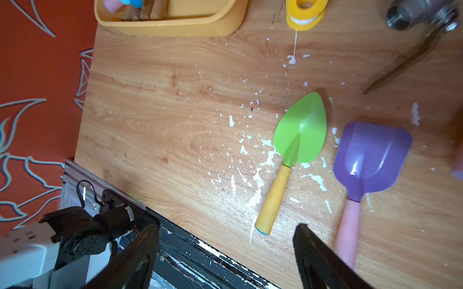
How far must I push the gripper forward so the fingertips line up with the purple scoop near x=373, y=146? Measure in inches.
5.1
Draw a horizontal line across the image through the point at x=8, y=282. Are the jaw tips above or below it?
Above.
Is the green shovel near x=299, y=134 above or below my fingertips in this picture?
Above.
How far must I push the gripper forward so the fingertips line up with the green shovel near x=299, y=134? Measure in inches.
6.8
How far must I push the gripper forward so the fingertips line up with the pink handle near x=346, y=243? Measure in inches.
3.0
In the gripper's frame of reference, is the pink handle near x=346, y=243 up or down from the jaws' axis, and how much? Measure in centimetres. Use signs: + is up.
-12.3
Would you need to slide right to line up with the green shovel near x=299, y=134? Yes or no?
Yes.
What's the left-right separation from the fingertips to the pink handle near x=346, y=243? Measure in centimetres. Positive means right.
15.9
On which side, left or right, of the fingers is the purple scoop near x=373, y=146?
right
